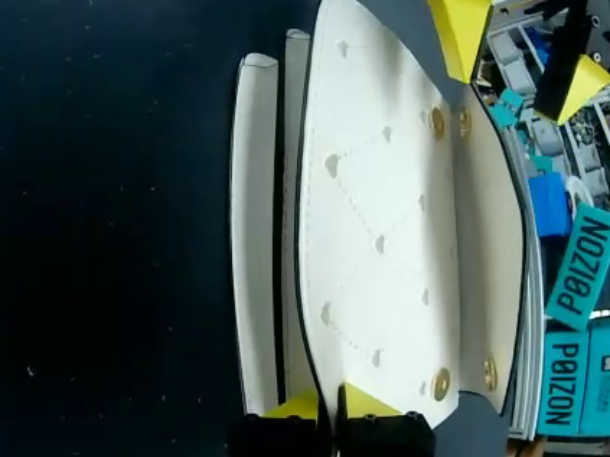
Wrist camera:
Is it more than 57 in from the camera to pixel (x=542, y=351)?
No
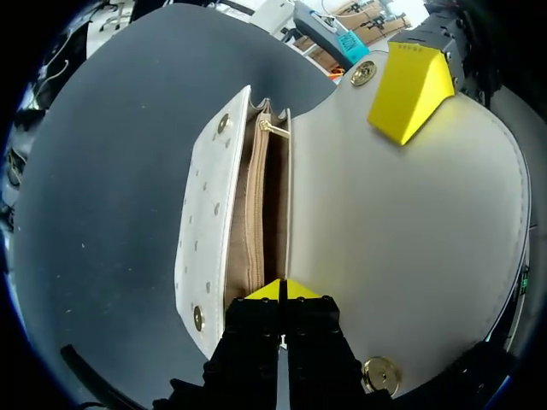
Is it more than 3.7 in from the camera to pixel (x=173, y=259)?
Yes
